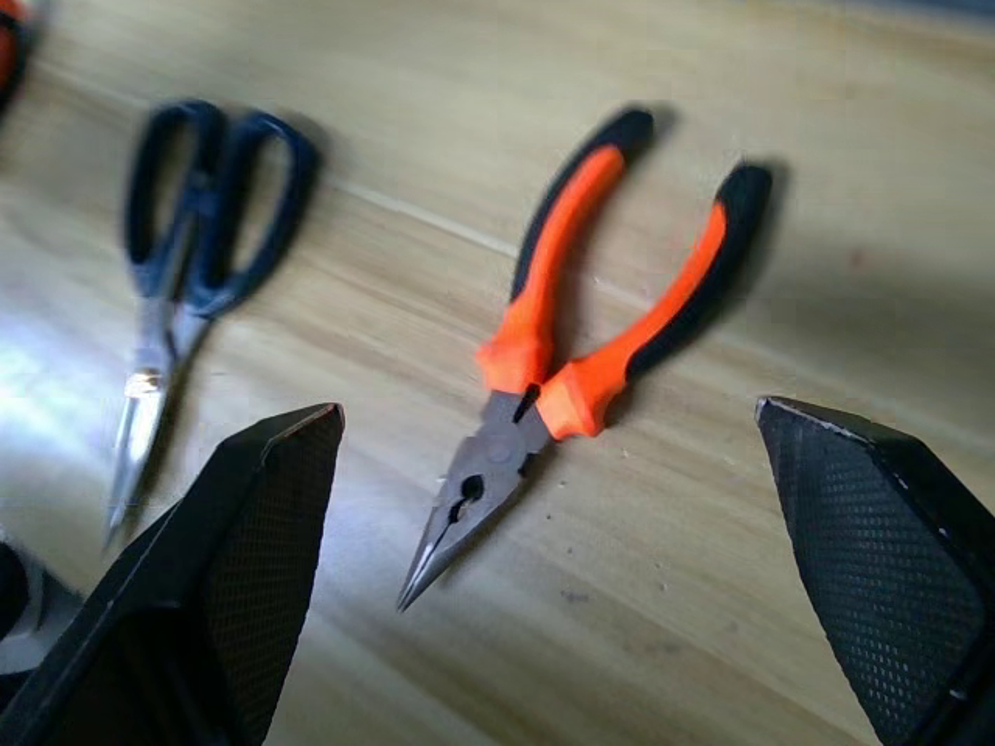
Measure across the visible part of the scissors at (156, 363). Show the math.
True span ≈ 15.8 cm
Opposite edges: (110, 496), (244, 117)
Apparent span = √((244 - 110)² + (496 - 117)²) = 402 px
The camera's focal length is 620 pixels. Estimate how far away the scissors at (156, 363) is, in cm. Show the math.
Depth = focal length × true span / apparent span = 620 × 15.8 / 402 = 24.4 cm
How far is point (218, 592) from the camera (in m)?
0.06
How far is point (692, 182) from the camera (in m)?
0.18
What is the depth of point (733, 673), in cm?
16.3
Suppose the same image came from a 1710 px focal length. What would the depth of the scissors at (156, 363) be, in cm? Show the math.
Depth = focal length × true span / apparent span = 1710 × 15.8 / 402 = 67.2 cm
